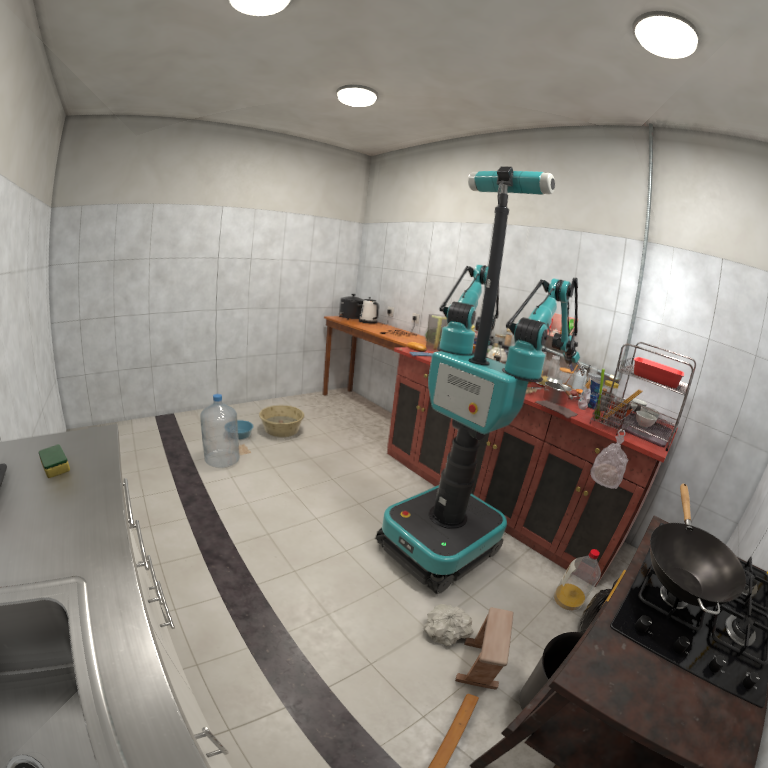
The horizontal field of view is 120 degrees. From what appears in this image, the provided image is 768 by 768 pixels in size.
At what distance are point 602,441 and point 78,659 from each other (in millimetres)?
1865

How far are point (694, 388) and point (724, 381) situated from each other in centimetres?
18.9

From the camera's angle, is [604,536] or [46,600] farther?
[604,536]

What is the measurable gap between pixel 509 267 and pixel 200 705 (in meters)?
2.896

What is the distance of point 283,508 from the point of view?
1996 millimetres

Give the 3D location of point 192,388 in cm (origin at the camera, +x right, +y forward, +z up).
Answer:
(-170.7, 297.2, -4.0)

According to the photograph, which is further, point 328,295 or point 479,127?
point 328,295

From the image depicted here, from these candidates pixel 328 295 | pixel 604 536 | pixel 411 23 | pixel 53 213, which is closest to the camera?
pixel 411 23

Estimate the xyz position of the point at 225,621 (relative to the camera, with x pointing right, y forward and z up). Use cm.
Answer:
(-65.4, 119.8, -98.0)

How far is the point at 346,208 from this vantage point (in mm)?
3366

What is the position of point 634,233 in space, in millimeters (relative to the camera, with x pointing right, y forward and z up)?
(1448, 1655, 870)

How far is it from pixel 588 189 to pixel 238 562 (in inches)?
113.00

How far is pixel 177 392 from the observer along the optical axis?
2.888 meters

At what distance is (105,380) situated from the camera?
2.424 m

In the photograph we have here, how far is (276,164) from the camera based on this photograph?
108.95 inches

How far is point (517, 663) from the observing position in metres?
1.131

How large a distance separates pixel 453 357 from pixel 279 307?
7.434 ft

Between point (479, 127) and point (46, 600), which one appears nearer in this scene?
point (46, 600)

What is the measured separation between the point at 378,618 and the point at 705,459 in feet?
6.265

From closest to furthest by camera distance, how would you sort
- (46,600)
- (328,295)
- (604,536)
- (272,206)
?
1. (46,600)
2. (604,536)
3. (272,206)
4. (328,295)

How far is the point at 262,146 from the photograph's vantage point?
8.600 ft

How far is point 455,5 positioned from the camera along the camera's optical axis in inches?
34.80

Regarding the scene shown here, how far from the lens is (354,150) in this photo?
3157 millimetres
